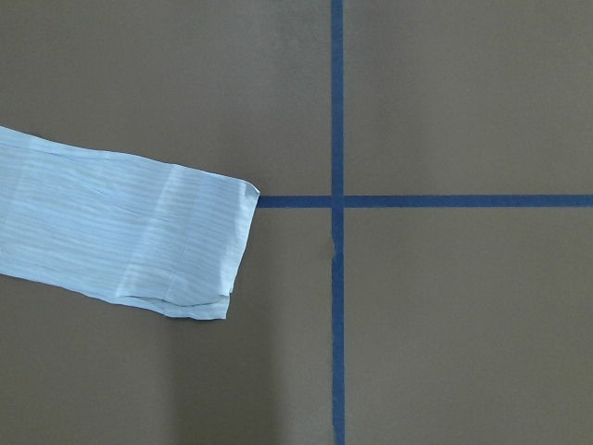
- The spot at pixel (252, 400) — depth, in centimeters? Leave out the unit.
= 34.8
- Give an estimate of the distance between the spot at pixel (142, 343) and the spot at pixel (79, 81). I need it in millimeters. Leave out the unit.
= 228
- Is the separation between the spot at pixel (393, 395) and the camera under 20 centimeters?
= Nope
